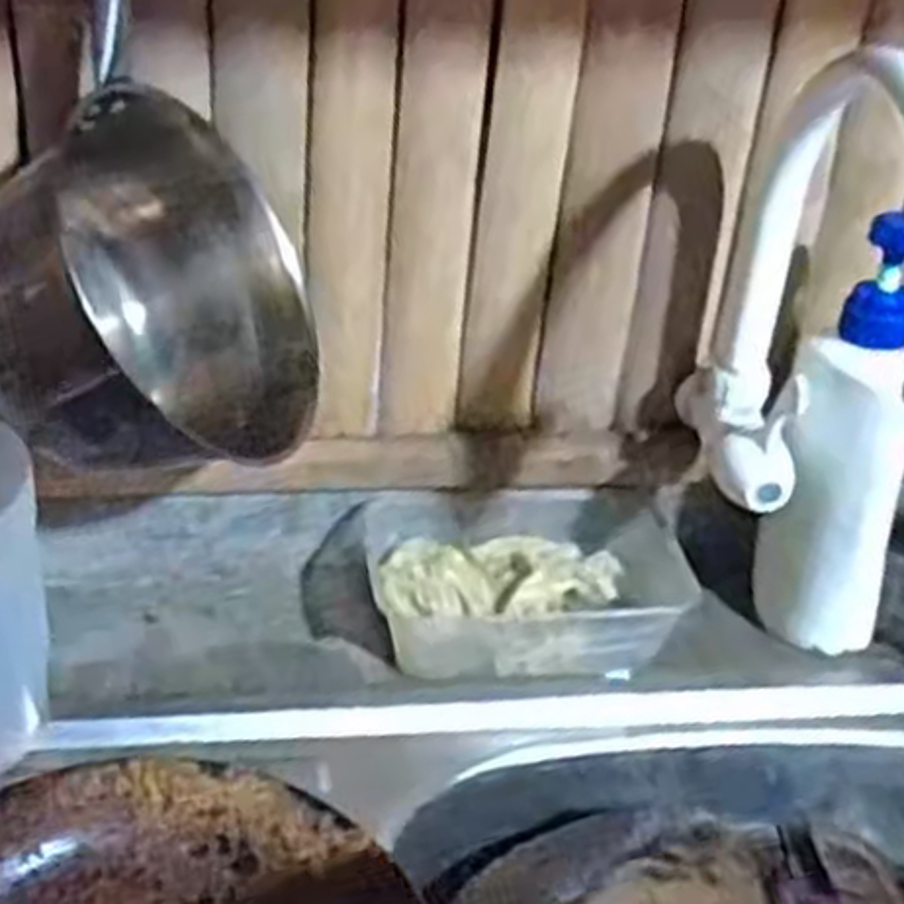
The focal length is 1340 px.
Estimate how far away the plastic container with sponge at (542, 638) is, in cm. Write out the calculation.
Endpoints: (370, 587), (699, 581)
True size ≈ 18.5 cm
Size in pixels = √((699 − 370)² + (587 − 581)²) = 329 px
Distance from the camera = focal length × true size / size in pixels = 1340 × 18.5 / 329 = 75.3 cm
